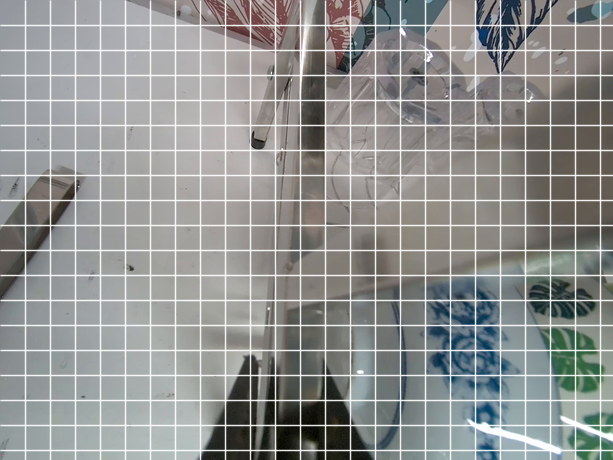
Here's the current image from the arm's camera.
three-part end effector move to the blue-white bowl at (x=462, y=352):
6.4 centimeters to the right, 0.3 centimeters up and 0.3 centimeters forward
